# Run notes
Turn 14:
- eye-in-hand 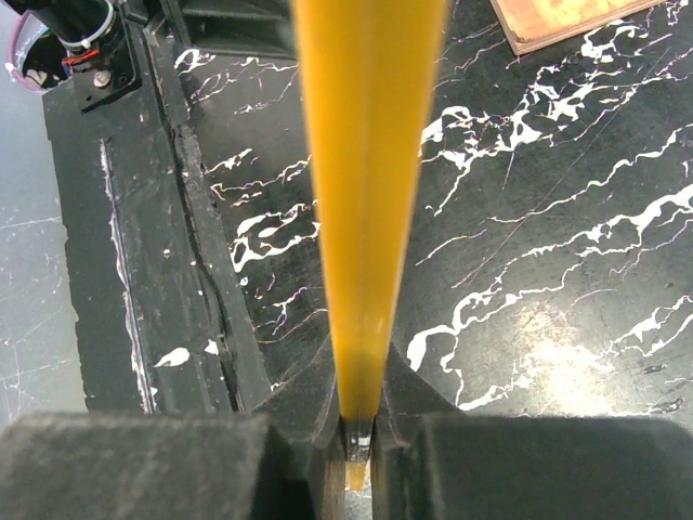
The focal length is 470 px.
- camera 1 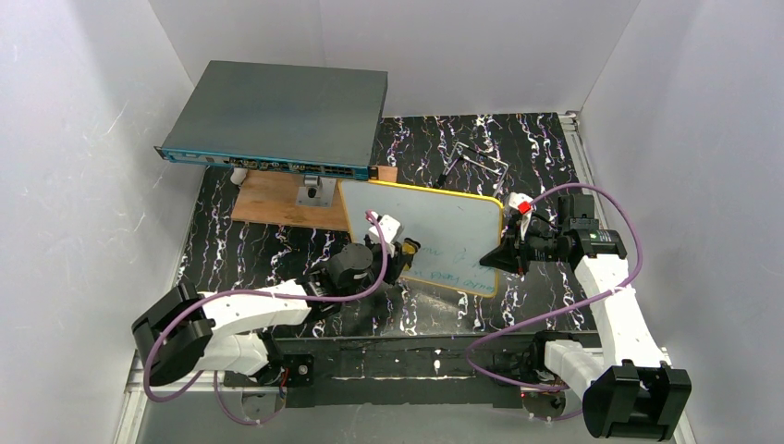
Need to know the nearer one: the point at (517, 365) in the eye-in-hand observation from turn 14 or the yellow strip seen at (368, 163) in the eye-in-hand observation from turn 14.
the yellow strip seen at (368, 163) in the eye-in-hand observation from turn 14
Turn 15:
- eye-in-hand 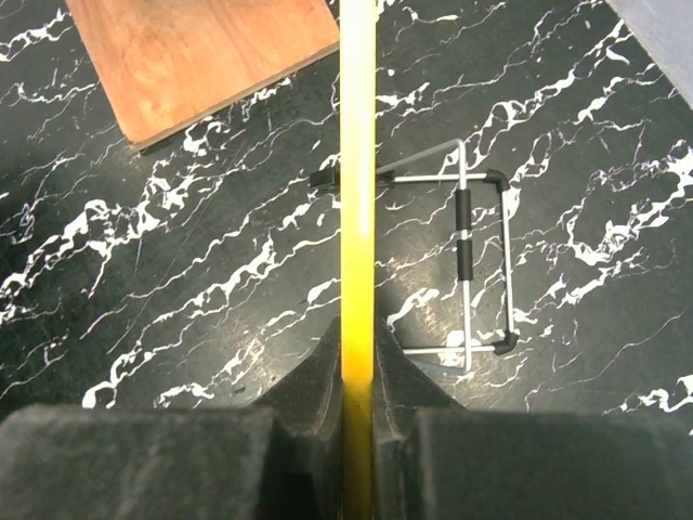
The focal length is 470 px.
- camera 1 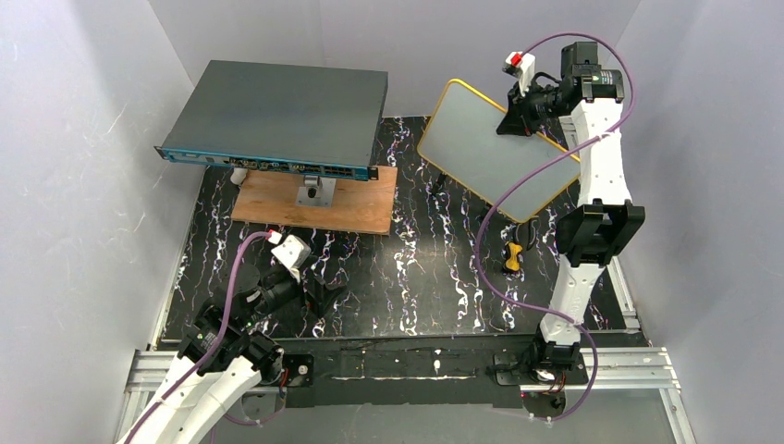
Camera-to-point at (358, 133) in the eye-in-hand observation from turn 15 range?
~0.089 metres
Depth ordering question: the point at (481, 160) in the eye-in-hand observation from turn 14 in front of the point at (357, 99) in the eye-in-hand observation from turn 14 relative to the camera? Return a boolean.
false
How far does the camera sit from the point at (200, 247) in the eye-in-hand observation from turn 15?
~0.437 metres
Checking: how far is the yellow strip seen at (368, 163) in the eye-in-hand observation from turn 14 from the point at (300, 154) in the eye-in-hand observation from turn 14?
~0.349 metres
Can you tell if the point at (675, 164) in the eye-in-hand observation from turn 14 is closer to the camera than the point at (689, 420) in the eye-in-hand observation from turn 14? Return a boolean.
false
